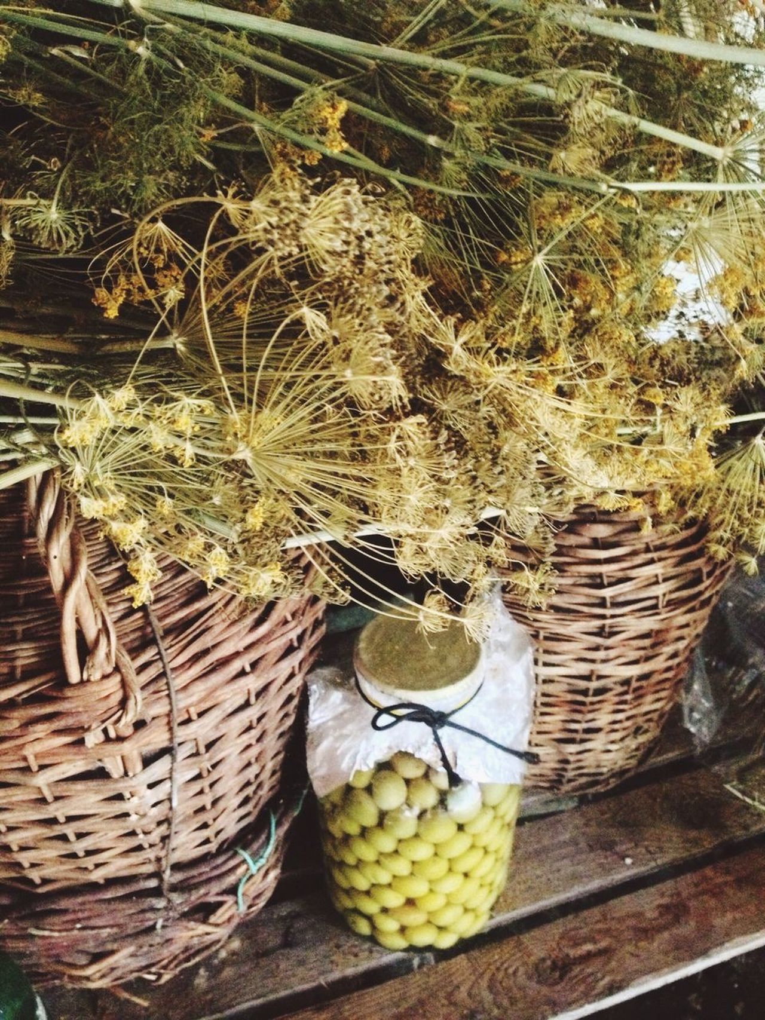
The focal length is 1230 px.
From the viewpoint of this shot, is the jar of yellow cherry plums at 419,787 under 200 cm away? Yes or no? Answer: Yes.
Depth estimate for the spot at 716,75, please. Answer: 78.8 cm.
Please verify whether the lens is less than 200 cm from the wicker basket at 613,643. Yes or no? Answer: Yes.
